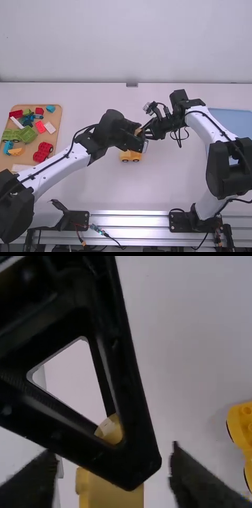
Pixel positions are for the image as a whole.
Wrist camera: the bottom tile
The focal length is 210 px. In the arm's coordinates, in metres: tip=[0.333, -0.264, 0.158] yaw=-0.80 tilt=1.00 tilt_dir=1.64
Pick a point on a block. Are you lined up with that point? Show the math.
Block: pixel (110, 496)
Spot straight below the gripper: (235, 431)
Error right in the picture ≈ 0.002 m
Error up in the picture ≈ -0.015 m
Picture right, in the arm's axes = (cos(yaw), sin(yaw)) = (cos(-0.80), sin(-0.80)) = (0.697, -0.717)
Picture up, in the arm's axes = (-sin(yaw), cos(yaw)) = (0.717, 0.697)
Move = error right × picture right + error up × picture up = 0.002 × (0.697, -0.717) + (-0.015) × (0.717, 0.697) = (-0.009, -0.012) m
New position = tip + move = (0.333, -0.264) + (-0.009, -0.012) = (0.324, -0.276) m
Distance to move = √((-0.009)² + (-0.012)²) = 0.015 m
Lined up (within 0.02 m)? 0.015 < 0.02, so yes
